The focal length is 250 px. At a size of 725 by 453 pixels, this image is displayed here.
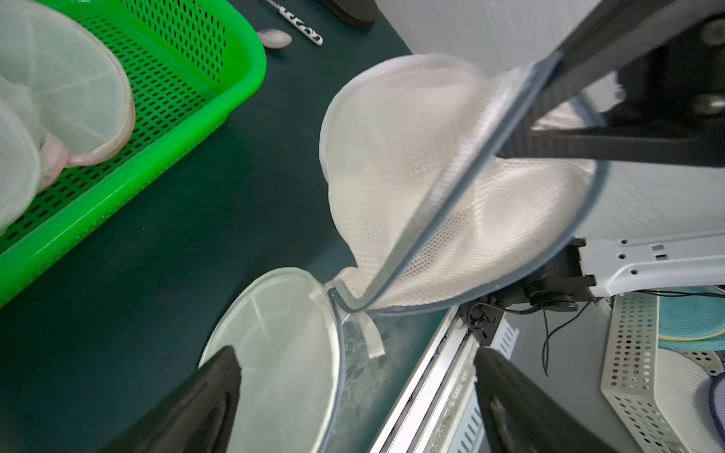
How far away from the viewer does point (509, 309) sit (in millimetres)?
450

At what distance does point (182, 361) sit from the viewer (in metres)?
0.235

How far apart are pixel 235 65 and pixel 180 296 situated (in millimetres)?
239

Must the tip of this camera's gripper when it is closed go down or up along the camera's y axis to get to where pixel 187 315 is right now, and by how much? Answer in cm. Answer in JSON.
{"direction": "down", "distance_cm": 3.8}

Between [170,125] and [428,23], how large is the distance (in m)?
0.584

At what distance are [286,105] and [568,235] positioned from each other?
1.218 ft

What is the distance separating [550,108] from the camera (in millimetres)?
88

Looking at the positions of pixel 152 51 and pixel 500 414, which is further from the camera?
pixel 152 51

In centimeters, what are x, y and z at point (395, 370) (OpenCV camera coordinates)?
(4.7, 18.2, 32.6)

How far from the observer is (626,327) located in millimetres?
551

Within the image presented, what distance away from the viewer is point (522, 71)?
0.085m

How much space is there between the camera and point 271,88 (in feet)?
1.231

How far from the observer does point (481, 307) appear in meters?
0.407

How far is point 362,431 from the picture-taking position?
0.938 feet

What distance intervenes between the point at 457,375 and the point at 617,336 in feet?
1.511

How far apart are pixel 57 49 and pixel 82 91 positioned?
0.130 ft

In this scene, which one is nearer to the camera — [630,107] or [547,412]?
[547,412]

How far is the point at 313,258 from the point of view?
0.324 m

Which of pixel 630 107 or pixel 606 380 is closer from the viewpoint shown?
pixel 630 107

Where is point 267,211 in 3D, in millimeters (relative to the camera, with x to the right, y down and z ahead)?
(-112, -8, 315)

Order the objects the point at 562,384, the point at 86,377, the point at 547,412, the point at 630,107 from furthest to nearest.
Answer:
1. the point at 562,384
2. the point at 86,377
3. the point at 630,107
4. the point at 547,412

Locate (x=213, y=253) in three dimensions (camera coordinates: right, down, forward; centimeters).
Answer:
(-15.6, 3.6, 27.4)

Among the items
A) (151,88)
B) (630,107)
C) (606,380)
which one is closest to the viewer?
(630,107)

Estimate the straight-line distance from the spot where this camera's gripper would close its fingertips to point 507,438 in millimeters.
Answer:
51

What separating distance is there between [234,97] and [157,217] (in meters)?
0.139

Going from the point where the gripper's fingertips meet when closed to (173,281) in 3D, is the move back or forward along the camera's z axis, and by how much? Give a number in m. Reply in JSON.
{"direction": "forward", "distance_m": 0.155}

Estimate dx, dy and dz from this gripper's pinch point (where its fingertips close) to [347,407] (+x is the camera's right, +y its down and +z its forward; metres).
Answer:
(-0.012, 0.150, 0.192)
